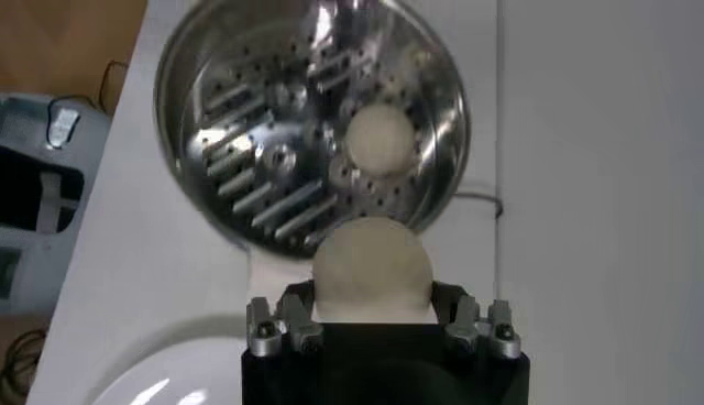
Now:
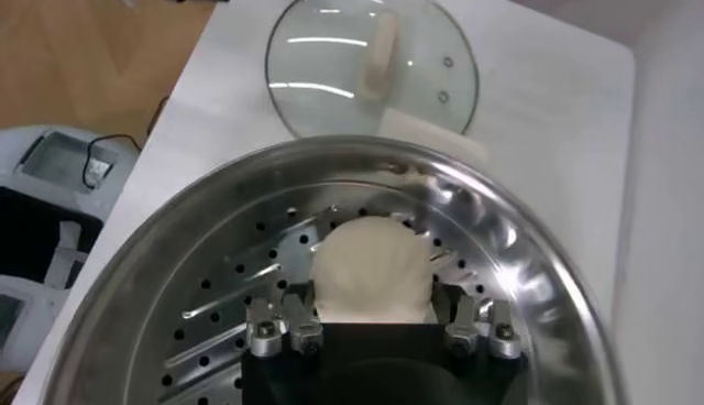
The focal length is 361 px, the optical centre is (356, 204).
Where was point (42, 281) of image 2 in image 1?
[34, 229]
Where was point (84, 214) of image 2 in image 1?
[59, 165]
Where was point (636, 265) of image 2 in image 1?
[509, 96]
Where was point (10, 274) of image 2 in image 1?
[3, 223]
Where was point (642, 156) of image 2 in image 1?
[508, 25]
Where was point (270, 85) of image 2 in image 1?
out of view
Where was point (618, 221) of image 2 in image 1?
[497, 72]
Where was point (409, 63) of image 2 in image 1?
out of view
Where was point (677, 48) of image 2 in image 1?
out of view
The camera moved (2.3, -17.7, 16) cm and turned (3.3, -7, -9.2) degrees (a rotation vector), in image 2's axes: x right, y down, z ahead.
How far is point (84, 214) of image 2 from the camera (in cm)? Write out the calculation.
In image 1: (59, 165)
Lens distortion: small
Without the rotation = (59, 165) rotated by (-3.3, 7, 9.2) degrees = (135, 149)
Parallax in y = 149 - 214 = -65 px
Pixels from centre = 149 - 204 = -55 px
Depth = (focal length × move down - pixels from centre × move ahead) / parallax = (361 × (-17.7) - (-55) × 16) / (-65) = (-6389.7 - (-880)) / (-65) = -5509.7 / (-65) = 84.8 cm
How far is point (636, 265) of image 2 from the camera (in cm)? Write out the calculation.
In image 1: (509, 96)
Lens distortion: small
Without the rotation = (509, 96) rotated by (-3.3, 7, 9.2) degrees = (576, 143)
Parallax in y = 143 - 265 = -122 px
Pixels from centre = 143 - 204 = -61 px
Depth = (focal length × move down - pixels from centre × move ahead) / parallax = (361 × (-17.7) - (-61) × 16) / (-122) = (-6389.7 - (-976)) / (-122) = -5413.7 / (-122) = 44.4 cm
